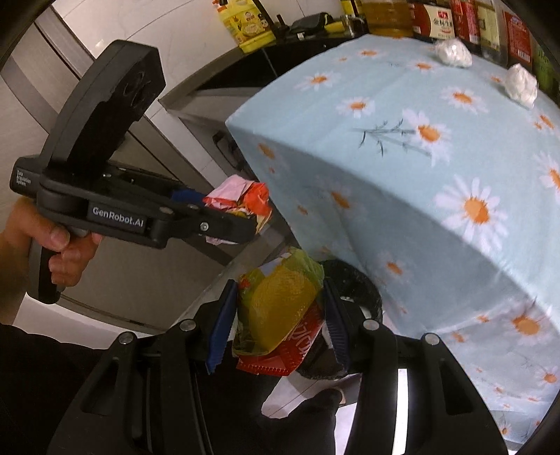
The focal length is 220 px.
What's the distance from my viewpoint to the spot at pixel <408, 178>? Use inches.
roughly 4.7in

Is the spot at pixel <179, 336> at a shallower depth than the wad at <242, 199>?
yes

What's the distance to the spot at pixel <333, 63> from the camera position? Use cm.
roughly 25.0cm

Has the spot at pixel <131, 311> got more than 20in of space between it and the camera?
yes

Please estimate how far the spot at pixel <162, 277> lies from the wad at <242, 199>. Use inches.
roughly 40.1in

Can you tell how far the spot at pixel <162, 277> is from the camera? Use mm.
roughly 966mm

